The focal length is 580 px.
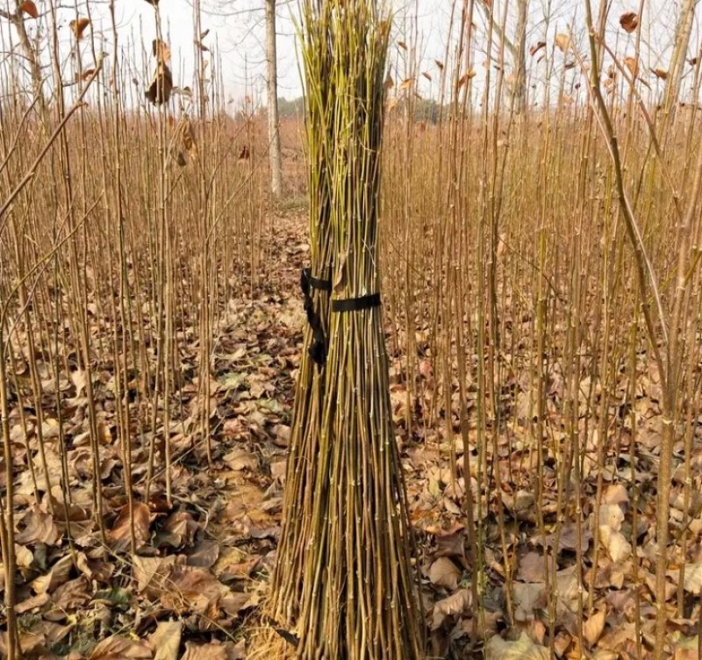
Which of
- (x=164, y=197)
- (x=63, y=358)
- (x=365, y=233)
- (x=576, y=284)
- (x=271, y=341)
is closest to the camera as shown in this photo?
(x=365, y=233)

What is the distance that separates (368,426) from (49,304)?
153cm

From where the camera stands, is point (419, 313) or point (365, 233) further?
point (419, 313)

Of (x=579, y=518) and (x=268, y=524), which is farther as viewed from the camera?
(x=268, y=524)

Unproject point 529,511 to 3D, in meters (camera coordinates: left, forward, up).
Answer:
(-0.52, 1.67, -0.53)

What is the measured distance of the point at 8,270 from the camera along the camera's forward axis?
7.64ft

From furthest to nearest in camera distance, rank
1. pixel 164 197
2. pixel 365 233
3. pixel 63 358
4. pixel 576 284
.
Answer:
pixel 63 358 > pixel 164 197 > pixel 576 284 > pixel 365 233

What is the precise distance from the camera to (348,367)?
1.04m

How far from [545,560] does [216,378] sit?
1.76 m

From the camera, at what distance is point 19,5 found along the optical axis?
1.48 m

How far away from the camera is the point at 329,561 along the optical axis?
1089 mm

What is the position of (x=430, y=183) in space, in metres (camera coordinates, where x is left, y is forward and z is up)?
(-0.42, 3.05, 0.77)

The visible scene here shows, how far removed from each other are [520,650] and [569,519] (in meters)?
0.53

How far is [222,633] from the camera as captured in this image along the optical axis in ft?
4.26

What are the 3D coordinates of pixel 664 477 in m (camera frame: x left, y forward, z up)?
(-0.38, 0.70, -0.18)

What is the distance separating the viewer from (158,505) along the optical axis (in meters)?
1.64

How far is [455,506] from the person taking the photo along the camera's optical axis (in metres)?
1.71

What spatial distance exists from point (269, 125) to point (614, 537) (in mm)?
6183

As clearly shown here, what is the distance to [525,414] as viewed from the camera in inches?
85.4

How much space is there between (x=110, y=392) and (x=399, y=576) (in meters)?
1.60

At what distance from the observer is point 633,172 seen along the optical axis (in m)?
1.65

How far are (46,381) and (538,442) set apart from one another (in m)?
1.99

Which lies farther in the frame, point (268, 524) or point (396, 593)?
point (268, 524)
